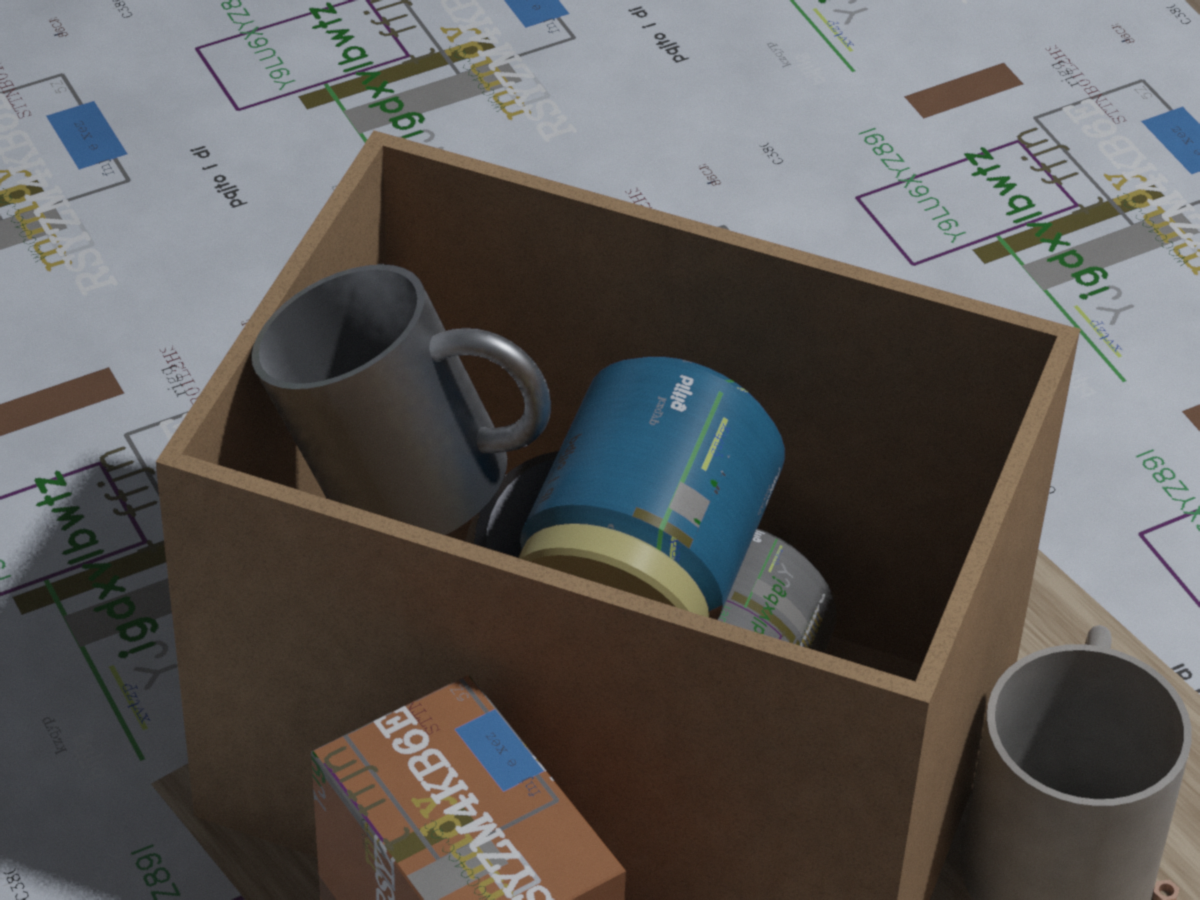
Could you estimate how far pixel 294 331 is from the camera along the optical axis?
126.2cm

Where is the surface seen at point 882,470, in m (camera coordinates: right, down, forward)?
(0.117, 0.009, 1.350)

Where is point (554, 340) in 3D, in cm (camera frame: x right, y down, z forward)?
(-1.9, -4.6, 136.9)

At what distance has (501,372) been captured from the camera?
1395mm

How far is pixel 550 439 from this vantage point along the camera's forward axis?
1.414m

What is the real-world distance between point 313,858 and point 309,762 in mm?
65

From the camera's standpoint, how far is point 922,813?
1.220 m

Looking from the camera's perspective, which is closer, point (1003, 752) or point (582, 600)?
point (582, 600)

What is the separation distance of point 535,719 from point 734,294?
0.200 m

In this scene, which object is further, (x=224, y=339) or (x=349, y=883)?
(x=224, y=339)

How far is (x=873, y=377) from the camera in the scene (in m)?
1.314

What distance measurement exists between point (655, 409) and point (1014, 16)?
576 millimetres

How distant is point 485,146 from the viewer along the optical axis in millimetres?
1655

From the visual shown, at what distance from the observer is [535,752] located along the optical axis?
1242mm

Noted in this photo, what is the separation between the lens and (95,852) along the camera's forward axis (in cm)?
135.1

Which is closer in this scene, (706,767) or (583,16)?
(706,767)

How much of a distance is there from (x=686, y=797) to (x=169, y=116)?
59.0 centimetres

